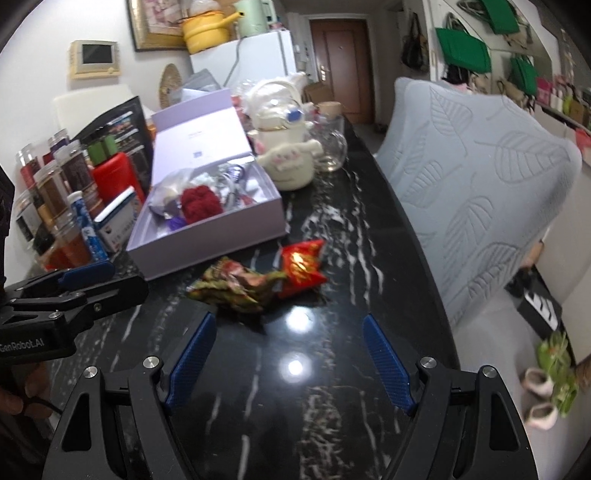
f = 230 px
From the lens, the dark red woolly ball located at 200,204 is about 309 mm away.
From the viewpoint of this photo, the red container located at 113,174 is 372 mm away.
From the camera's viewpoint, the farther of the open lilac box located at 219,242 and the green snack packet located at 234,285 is the open lilac box.
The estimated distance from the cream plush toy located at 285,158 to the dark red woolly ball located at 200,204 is 147 mm.
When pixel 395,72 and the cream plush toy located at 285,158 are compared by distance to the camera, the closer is the cream plush toy located at 285,158.
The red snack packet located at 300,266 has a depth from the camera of 237 mm.
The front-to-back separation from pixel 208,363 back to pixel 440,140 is 172 mm.
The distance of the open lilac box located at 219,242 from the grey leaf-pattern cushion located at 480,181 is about 396 mm.
